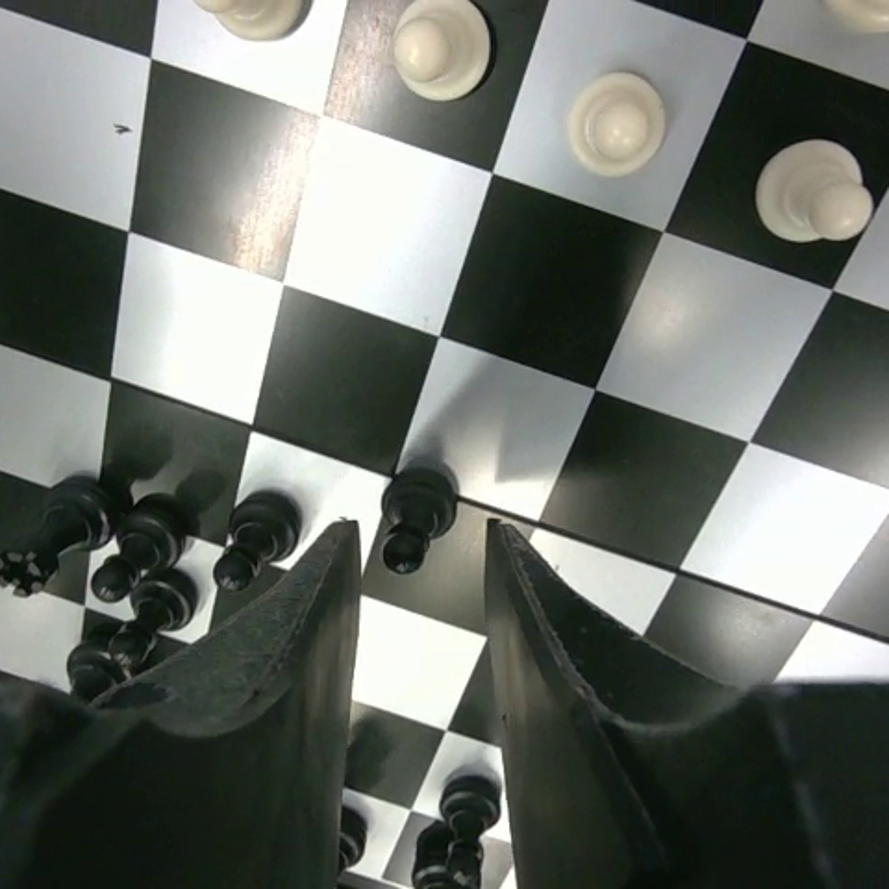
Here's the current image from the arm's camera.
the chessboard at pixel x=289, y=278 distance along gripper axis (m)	0.041
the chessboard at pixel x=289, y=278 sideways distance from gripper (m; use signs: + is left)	0.025
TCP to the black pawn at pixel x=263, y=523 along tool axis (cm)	1.5
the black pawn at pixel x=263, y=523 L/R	left
